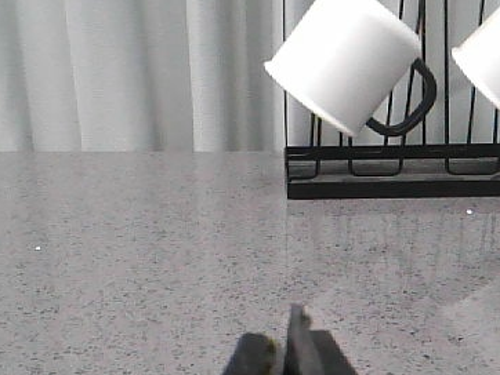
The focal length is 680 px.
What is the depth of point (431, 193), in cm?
55.7
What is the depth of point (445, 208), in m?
0.530
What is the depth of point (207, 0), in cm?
65.6
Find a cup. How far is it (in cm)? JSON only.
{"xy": [350, 50], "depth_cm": 48.4}
